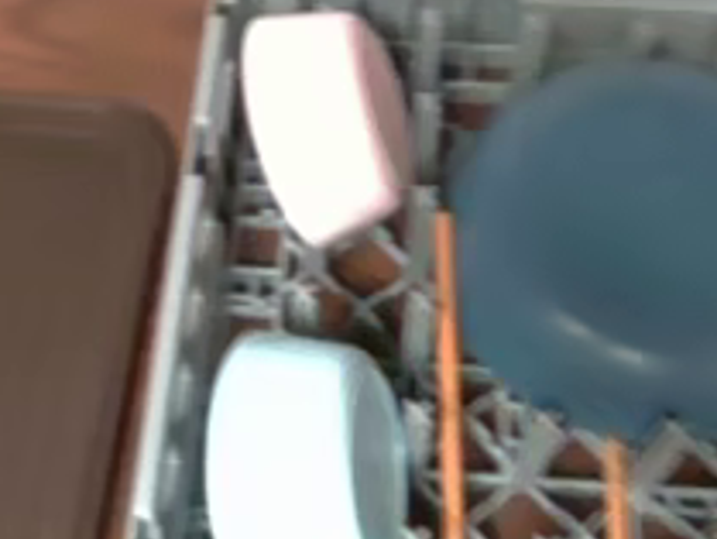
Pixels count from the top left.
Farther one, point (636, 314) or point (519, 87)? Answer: point (519, 87)
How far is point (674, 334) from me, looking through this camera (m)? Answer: 0.478
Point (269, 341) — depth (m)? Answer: 0.453
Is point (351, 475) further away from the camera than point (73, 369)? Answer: no
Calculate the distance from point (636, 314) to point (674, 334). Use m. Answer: 0.018
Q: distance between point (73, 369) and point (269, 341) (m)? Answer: 0.159
